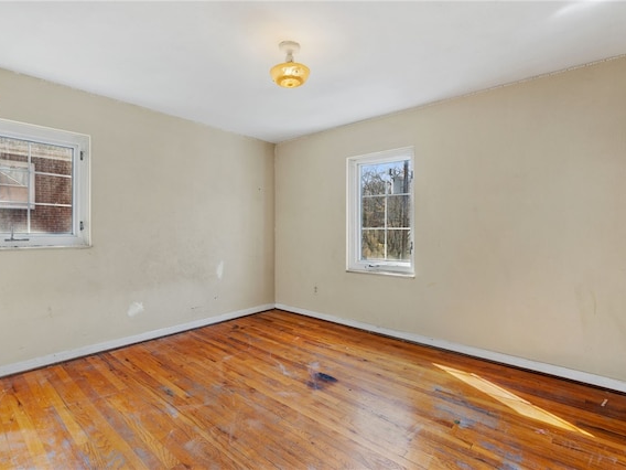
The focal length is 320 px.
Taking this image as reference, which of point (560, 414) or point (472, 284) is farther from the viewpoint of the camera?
point (472, 284)

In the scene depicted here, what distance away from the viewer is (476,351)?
3.06 meters

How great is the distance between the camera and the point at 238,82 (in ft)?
9.20

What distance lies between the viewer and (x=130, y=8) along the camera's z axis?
1838 mm

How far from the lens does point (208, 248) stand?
3983 mm

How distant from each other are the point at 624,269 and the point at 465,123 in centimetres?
169

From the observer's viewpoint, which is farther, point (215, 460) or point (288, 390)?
point (288, 390)

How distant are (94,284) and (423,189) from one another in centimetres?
339

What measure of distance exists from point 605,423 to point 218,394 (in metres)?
2.47

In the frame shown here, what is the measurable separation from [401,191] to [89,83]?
3207 millimetres

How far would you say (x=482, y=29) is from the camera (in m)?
2.12

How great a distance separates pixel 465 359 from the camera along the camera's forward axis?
9.91 feet

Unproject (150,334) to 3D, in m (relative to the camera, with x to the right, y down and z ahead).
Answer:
(-1.75, 1.07, 3.41)

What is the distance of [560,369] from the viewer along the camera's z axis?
2671 mm

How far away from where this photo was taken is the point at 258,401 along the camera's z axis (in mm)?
2221

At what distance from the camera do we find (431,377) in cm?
261

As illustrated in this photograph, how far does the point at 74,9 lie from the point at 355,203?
308cm

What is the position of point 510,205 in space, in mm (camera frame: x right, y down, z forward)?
(1721, -254, 2898)

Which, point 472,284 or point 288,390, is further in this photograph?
point 472,284

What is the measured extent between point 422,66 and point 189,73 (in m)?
1.88

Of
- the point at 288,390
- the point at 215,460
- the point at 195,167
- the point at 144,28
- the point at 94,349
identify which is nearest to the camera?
the point at 215,460

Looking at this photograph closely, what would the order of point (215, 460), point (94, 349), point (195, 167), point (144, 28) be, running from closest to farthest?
point (215, 460)
point (144, 28)
point (94, 349)
point (195, 167)

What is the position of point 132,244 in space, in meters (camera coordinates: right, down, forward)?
(-1.87, 0.10, 3.28)
